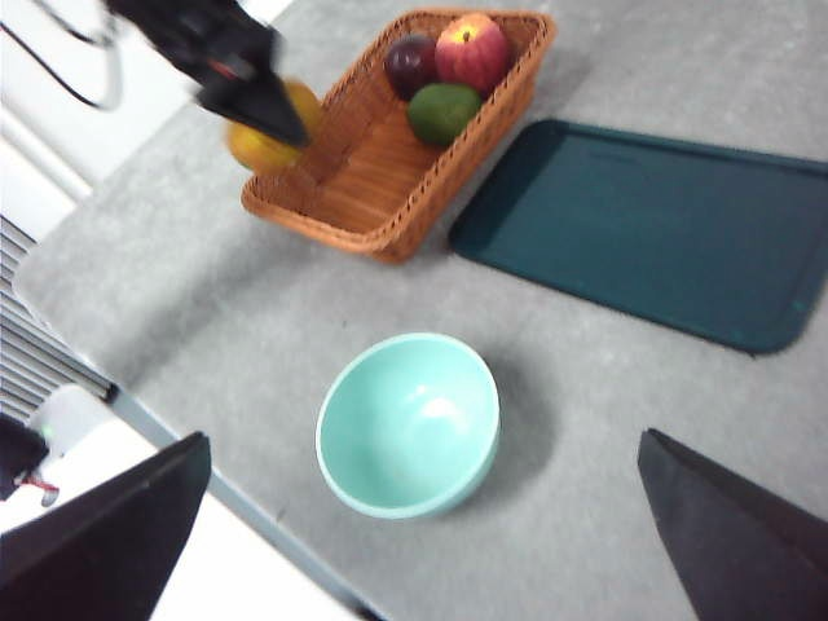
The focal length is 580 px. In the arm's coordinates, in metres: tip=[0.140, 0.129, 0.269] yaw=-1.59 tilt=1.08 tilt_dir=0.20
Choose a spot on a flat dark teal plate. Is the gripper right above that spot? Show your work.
Flat dark teal plate: pixel (647, 220)
Spot straight below the gripper: below the image
Gap right in the image: about 0.085 m
Gap up in the image: about 0.273 m
Image right, in the arm's axes = (cos(yaw), sin(yaw)) = (cos(-1.59), sin(-1.59)) = (-0.019, -1.000)
Image up, in the arm's axes = (-sin(yaw), cos(yaw)) = (1.000, -0.019)
Move = gap right * image right + gap up * image up = 0.085 * (-0.019, -1.000) + 0.273 * (1.000, -0.019) = (0.271, -0.090) m
Goal = tip + move = (0.140, 0.129) + (0.271, -0.090) = (0.411, 0.039) m
Distance to move = sqrt(0.271^2 + (-0.090)^2) = 0.286 m
Lined up (within 0.02 m)? 0.286 >= 0.02, so no
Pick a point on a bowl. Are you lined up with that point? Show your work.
Bowl: pixel (408, 414)
Spot straight below the gripper: below the image
Gap right in the image: about -0.109 m
Gap up in the image: about 0.148 m
Image right, in the arm's axes = (cos(yaw), sin(yaw)) = (cos(-1.59), sin(-1.59)) = (-0.019, -1.000)
Image up, in the arm's axes = (-sin(yaw), cos(yaw)) = (1.000, -0.019)
Move = gap right * image right + gap up * image up = -0.109 * (-0.019, -1.000) + 0.148 * (1.000, -0.019) = (0.150, 0.106) m
Goal = tip + move = (0.140, 0.129) + (0.150, 0.106) = (0.290, 0.235) m
Distance to move = sqrt(0.150^2 + 0.106^2) = 0.184 m
Lined up (within 0.02 m)? 0.184 >= 0.02, so no
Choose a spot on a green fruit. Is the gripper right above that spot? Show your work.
Green fruit: pixel (443, 109)
Spot straight below the gripper: below the image
Gap right in the image: about -0.053 m
Gap up in the image: about 0.401 m
Image right, in the arm's axes = (cos(yaw), sin(yaw)) = (cos(-1.59), sin(-1.59)) = (-0.019, -1.000)
Image up, in the arm's axes = (-sin(yaw), cos(yaw)) = (1.000, -0.019)
Move = gap right * image right + gap up * image up = -0.053 * (-0.019, -1.000) + 0.401 * (1.000, -0.019) = (0.402, 0.045) m
Goal = tip + move = (0.140, 0.129) + (0.402, 0.045) = (0.542, 0.174) m
Distance to move = sqrt(0.402^2 + 0.045^2) = 0.405 m
Lined up (within 0.02 m)? 0.405 >= 0.02, so no
